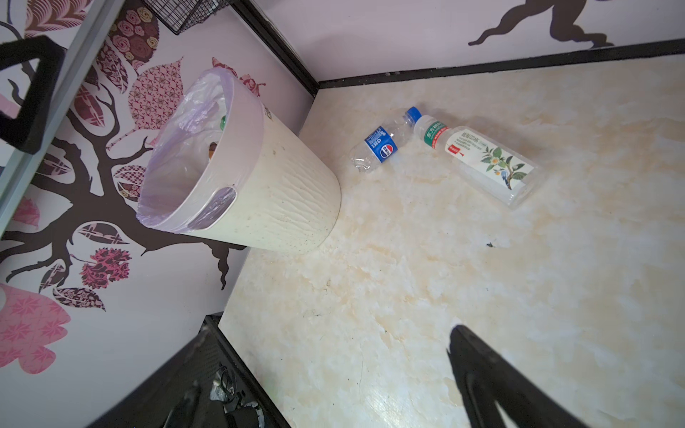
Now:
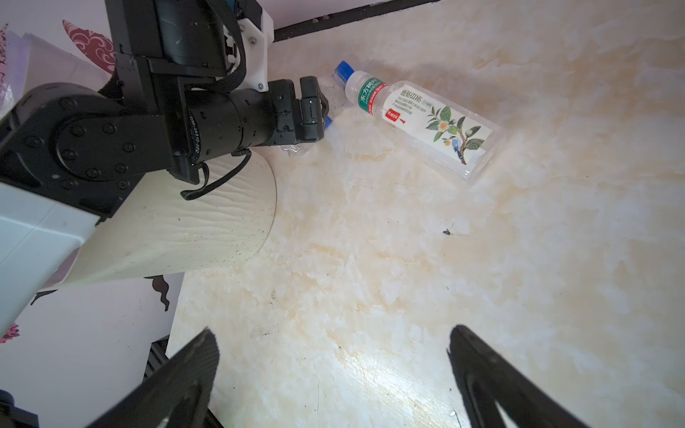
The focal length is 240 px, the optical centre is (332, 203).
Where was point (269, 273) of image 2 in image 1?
[326, 265]
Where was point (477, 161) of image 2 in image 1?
[519, 191]
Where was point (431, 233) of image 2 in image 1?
[476, 244]
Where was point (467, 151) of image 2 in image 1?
[513, 180]
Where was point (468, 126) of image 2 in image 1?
[515, 163]
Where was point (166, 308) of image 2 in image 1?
[222, 287]
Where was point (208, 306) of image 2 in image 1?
[266, 288]
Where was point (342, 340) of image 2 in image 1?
[388, 325]
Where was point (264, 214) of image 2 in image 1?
[331, 215]
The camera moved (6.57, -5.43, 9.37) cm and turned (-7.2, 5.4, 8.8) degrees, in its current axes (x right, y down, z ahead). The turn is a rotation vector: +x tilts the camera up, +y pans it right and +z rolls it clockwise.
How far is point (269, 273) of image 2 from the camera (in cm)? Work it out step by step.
Match in image 1: (326, 265)
Lens distortion: small
Corrected for the turn = (326, 265) rotated by (7.2, -5.4, -8.8) degrees = (311, 236)
Shift in x = 311 - 269 = 42 px
Pixels from centre = 311 - 332 = -21 px
Depth = (focal length * move right - pixels from centre * move ahead) / shift = (240 * 6.57 - (-21) * 9.37) / 42 = (1576.8 - (-196.77)) / 42 = 1773.57 / 42 = 42.2 cm
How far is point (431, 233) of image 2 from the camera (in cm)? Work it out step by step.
Match in image 1: (476, 244)
Lens distortion: small
Corrected for the turn = (476, 244) rotated by (7.2, -5.4, -8.8) degrees = (448, 193)
Shift in y = 193 - 233 = -40 px
Pixels from centre = 193 - 203 = -10 px
Depth = (focal length * move down - pixels from centre * move ahead) / shift = (240 * (-5.43) - (-10) * 9.37) / (-40) = (-1303.2 - (-93.7)) / (-40) = -1209.5 / (-40) = 30.2 cm
